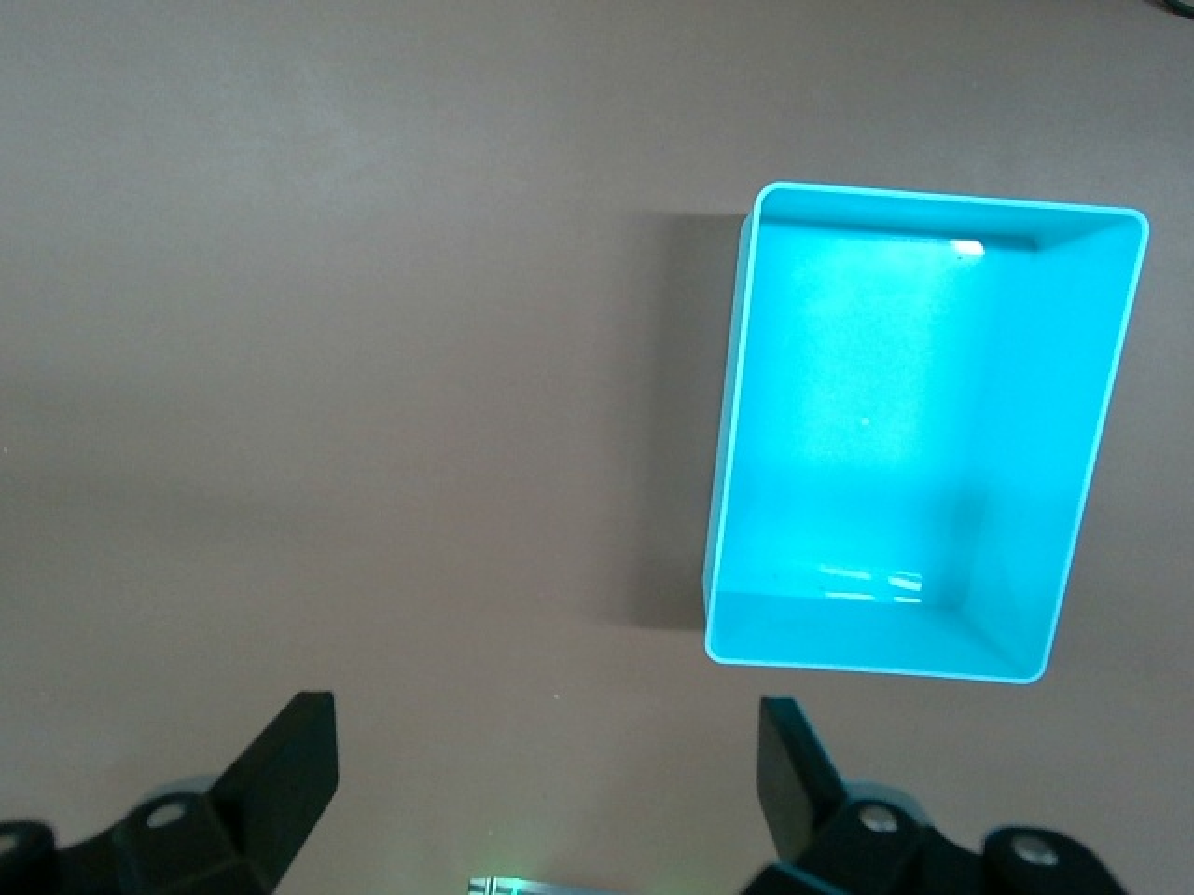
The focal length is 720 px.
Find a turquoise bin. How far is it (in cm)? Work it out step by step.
Pixel: (732, 429)
Edges: (722, 414), (1098, 455)
Size in pixels = √((1098 − 722)² + (455 − 414)²) = 378 px
True size ≈ 24.2 cm
Depth = focal length × true size ÷ size in pixels = 720 × 24.2 ÷ 378 = 46.1 cm
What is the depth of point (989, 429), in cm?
55.7
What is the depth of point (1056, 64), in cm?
50.5
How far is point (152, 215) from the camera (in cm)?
53.6
